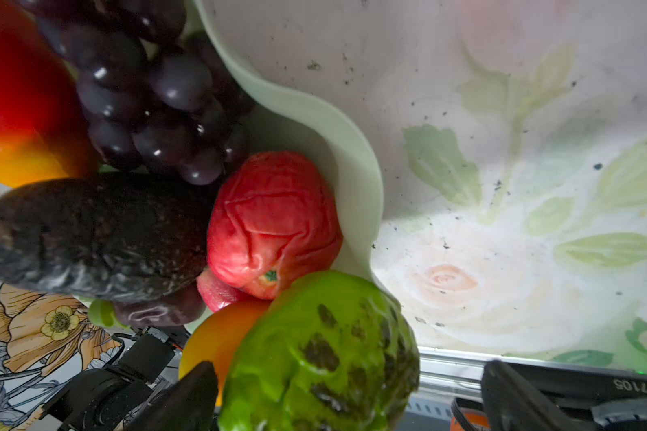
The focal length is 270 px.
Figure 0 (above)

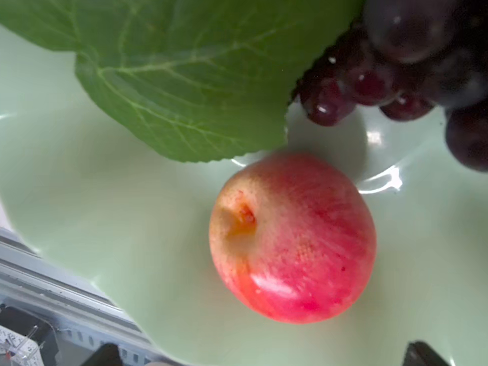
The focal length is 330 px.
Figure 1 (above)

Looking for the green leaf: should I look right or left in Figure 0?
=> right
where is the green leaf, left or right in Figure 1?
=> left
